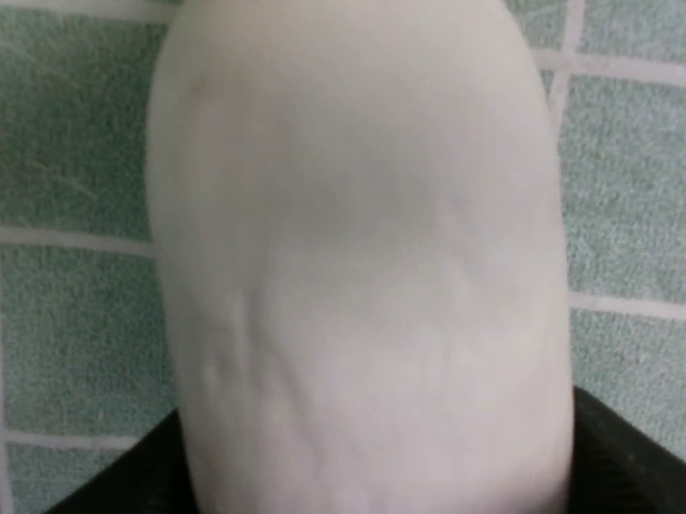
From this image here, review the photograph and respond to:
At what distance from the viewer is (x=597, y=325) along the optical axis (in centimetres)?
12.4

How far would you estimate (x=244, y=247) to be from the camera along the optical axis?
7.5 centimetres

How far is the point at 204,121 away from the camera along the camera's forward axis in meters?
0.078

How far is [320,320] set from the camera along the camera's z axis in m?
0.074

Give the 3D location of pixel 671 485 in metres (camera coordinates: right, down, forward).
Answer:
(0.041, 0.028, 0.079)

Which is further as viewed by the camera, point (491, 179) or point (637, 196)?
point (637, 196)

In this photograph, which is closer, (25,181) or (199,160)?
(199,160)

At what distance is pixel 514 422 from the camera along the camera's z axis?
0.080 meters

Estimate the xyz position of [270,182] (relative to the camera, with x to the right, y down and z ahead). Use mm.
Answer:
(-8, -9, 75)

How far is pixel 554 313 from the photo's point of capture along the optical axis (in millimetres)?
85

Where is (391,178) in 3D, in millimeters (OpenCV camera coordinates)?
(6, -9, 75)

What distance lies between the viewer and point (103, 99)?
0.119 meters

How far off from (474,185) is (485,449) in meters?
0.032

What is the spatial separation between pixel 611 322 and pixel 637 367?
0.011m

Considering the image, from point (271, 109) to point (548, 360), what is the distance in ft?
0.155

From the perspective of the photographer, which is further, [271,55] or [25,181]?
[25,181]

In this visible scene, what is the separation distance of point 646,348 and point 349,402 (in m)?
0.077

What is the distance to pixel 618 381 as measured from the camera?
126 millimetres

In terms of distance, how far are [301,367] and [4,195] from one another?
8.1cm

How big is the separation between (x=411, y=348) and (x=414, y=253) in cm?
1.1

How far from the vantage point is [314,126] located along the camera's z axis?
0.246 feet
